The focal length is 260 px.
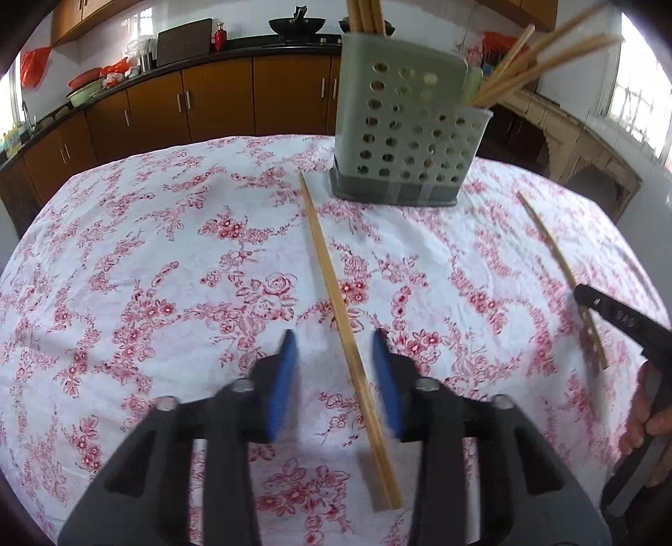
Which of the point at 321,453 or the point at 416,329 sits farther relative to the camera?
the point at 416,329

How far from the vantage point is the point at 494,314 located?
155 millimetres

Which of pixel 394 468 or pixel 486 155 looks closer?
pixel 394 468

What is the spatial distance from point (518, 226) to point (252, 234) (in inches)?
10.75

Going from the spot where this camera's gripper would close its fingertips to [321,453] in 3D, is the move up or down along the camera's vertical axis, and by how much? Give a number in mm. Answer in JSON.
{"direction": "down", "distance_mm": 48}

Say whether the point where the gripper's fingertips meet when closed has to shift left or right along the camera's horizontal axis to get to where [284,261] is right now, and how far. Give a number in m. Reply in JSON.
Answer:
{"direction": "left", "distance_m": 0.033}

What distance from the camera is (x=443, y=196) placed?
225 millimetres

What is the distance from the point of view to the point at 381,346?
0.108m

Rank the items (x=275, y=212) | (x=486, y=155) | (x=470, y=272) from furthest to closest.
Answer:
(x=486, y=155) → (x=275, y=212) → (x=470, y=272)

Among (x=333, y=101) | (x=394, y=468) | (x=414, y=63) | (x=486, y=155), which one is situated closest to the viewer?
(x=394, y=468)

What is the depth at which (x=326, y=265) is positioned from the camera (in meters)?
0.167

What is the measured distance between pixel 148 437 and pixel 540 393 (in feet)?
0.670

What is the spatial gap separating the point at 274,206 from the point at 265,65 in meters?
1.202

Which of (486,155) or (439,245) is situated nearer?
(439,245)

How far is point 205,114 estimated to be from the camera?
1035mm

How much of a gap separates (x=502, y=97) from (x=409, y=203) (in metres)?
0.134

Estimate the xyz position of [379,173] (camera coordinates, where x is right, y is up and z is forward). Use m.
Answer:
(0.037, 0.084, 0.203)

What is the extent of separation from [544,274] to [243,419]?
0.863ft

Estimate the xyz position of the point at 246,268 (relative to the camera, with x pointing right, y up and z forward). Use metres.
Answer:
(-0.058, 0.004, 0.163)

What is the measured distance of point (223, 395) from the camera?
7.0 centimetres

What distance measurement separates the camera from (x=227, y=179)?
0.760ft

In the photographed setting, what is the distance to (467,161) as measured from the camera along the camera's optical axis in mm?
197

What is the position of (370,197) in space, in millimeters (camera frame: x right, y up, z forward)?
(31, 68, 219)

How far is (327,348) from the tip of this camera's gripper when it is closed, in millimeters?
6

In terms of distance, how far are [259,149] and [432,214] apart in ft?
0.708

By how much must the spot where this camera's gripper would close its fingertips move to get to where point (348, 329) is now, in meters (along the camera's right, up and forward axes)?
(0.008, 0.004, 0.009)

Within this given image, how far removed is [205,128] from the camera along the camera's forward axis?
43.36 inches
